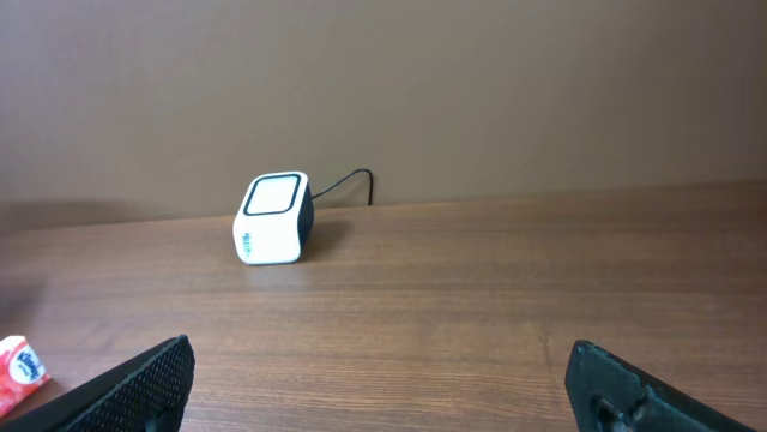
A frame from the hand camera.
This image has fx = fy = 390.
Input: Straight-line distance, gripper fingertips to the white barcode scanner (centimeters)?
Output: Around 43.3 cm to the white barcode scanner.
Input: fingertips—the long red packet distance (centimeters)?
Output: The long red packet is 42.3 cm away.
